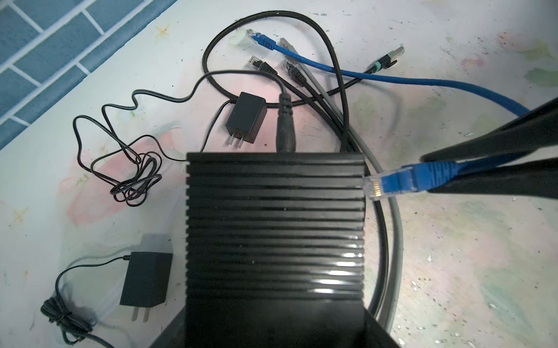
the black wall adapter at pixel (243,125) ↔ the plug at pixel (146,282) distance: 19.0 centimeters
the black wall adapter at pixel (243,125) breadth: 4.0 centimeters
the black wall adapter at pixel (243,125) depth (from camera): 23.8 centimeters
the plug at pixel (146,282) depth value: 19.9 centimeters
